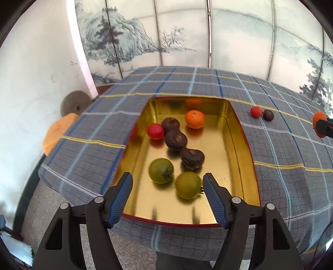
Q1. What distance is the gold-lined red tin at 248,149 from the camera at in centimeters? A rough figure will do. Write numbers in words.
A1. sixteen centimetres

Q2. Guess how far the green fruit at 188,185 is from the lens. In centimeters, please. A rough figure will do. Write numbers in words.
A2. fifteen centimetres

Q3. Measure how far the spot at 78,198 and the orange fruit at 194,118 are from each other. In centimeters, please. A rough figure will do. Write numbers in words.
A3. twenty-six centimetres

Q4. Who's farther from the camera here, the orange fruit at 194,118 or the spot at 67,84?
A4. the spot at 67,84

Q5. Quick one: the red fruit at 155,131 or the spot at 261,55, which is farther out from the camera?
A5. the spot at 261,55

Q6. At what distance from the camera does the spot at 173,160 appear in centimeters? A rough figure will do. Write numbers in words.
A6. twenty-two centimetres

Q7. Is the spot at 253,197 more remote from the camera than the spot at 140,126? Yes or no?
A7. no

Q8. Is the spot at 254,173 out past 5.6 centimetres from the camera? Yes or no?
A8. yes

